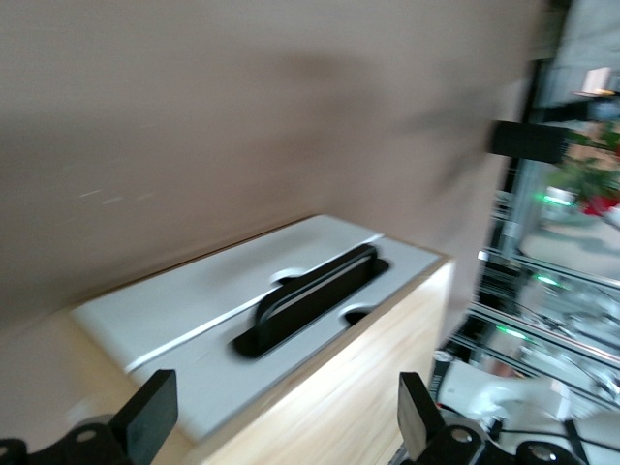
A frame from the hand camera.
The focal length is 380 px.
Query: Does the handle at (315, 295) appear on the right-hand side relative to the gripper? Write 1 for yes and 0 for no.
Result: 1
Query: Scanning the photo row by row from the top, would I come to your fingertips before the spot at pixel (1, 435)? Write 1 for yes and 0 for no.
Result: 1.
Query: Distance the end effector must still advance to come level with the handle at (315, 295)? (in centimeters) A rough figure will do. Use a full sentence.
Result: The handle at (315, 295) lies ahead of the gripper tips, along the gripper axis, by 16cm.
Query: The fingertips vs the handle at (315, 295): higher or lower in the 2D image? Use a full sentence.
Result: In the 2D image, the fingertips appear lower than the handle at (315, 295).
